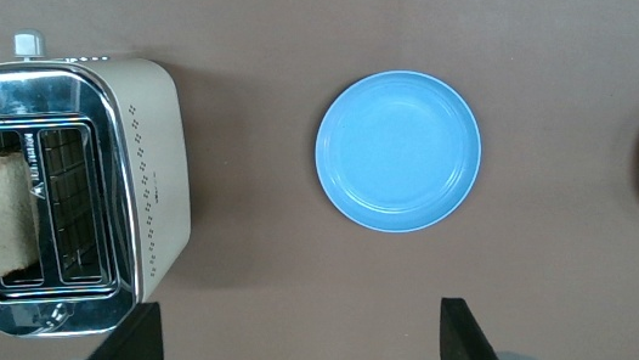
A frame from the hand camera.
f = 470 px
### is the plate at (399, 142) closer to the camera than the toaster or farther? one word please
farther

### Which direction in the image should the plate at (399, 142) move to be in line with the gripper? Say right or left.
left

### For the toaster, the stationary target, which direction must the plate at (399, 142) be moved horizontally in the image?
left

